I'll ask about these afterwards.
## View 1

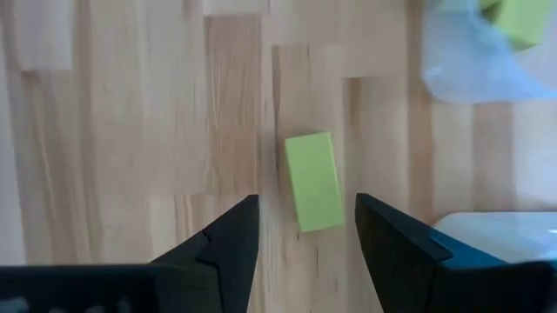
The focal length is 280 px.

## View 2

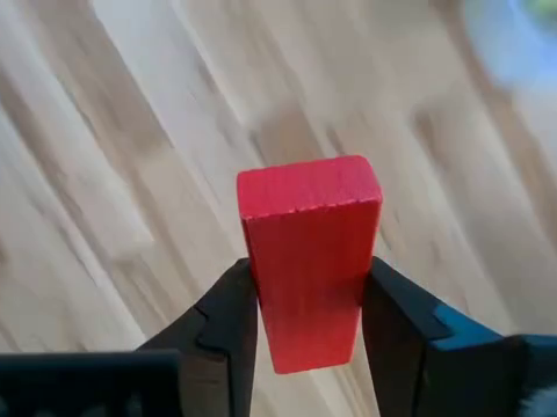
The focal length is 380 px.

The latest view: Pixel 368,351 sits 82 mm from the camera.
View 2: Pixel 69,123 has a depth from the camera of 241 mm.
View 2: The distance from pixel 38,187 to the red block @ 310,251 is 236 mm.
